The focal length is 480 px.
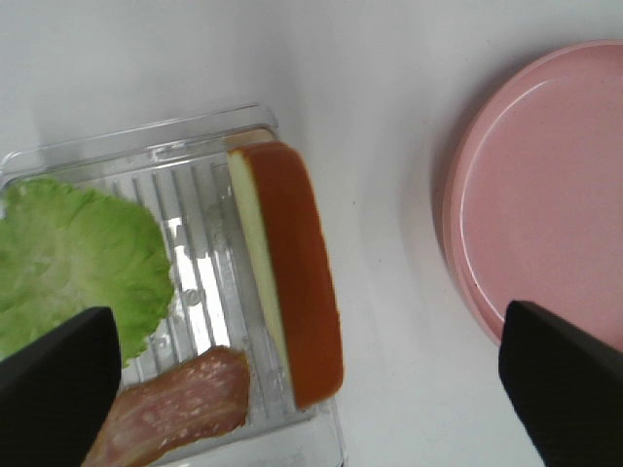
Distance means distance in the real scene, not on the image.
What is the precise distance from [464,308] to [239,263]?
0.482 ft

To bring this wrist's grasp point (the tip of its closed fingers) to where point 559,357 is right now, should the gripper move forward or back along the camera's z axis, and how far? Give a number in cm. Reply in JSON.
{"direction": "back", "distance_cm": 2.3}

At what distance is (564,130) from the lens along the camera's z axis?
1.011 ft

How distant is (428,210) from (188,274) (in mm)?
154

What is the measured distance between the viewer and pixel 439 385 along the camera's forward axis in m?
0.311

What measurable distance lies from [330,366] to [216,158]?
0.163 metres

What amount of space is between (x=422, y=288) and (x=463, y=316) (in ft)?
0.109

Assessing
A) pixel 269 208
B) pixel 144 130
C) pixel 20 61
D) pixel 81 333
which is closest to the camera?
pixel 81 333

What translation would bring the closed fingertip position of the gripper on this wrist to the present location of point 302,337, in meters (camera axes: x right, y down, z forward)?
(-0.002, 0.009, 0.035)

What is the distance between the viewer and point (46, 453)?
0.294ft

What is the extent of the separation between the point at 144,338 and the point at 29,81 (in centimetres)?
15.9

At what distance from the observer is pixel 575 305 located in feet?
1.031

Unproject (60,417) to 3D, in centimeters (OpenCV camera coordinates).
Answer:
(-4.9, 4.0, 9.5)

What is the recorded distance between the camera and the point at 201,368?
284 mm

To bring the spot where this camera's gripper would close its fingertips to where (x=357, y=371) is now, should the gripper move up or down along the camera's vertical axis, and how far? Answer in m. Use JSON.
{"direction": "down", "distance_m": 0.068}

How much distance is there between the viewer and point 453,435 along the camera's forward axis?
1.029 ft

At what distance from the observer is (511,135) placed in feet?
0.993

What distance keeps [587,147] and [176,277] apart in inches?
10.66

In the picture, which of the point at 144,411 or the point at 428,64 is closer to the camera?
the point at 144,411

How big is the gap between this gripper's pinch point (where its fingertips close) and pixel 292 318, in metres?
0.034

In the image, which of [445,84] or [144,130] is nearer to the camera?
[144,130]

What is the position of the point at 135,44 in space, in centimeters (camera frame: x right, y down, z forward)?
(-10.0, -9.7, 27.9)

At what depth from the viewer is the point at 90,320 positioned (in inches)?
4.18

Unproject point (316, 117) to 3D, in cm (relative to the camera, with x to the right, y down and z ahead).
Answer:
(0.4, -5.8, 29.3)

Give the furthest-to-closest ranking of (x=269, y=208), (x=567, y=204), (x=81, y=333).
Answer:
(x=567, y=204)
(x=269, y=208)
(x=81, y=333)

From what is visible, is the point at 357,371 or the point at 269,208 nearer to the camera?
the point at 269,208

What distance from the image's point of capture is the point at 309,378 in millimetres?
160
